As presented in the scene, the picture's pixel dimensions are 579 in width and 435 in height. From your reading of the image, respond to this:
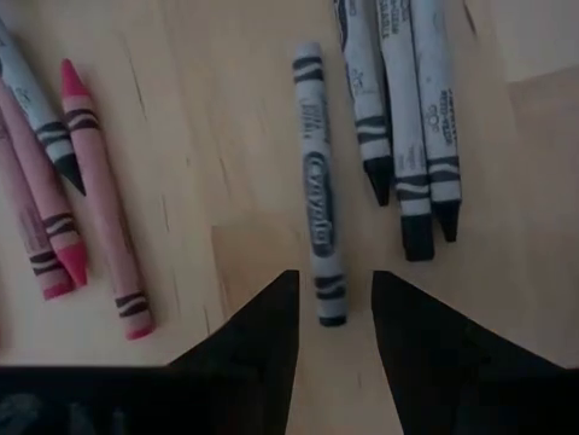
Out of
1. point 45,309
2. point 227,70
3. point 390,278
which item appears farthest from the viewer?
point 45,309

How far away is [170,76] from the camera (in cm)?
12.3

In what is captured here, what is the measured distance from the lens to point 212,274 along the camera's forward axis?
12.4 cm

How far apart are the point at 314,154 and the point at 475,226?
49 mm

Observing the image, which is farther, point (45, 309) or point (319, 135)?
point (45, 309)

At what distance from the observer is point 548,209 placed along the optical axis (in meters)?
0.099

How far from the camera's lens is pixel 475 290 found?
105 mm

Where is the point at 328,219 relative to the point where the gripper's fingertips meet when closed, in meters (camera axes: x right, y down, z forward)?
(-0.004, -0.020, 0.001)

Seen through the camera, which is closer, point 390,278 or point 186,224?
point 390,278

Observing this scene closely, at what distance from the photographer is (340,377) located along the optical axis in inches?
4.57

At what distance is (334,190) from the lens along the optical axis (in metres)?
0.112

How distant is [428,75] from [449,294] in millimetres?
59

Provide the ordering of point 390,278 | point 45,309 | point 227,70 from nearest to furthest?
point 390,278 → point 227,70 → point 45,309

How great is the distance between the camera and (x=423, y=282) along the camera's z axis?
0.108m

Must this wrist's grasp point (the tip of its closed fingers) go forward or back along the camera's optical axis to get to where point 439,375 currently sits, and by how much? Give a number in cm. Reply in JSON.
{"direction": "back", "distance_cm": 4.4}

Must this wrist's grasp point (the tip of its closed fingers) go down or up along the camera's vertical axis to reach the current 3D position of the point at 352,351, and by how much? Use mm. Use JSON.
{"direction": "down", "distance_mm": 19}

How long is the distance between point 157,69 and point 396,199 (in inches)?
3.29

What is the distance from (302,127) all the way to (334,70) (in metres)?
0.018

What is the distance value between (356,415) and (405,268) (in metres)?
0.047

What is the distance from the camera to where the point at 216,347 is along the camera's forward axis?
6.3cm

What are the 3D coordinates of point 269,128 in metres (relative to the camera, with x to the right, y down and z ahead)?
(-0.006, -0.026, 0.116)

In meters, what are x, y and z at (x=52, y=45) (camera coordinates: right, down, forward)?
(-0.078, -0.057, 0.132)

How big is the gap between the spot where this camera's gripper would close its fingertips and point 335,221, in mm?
19

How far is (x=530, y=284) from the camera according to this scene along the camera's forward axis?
0.333ft

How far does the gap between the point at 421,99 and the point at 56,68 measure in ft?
0.386

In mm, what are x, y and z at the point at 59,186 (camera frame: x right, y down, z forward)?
(-76, -10, 133)
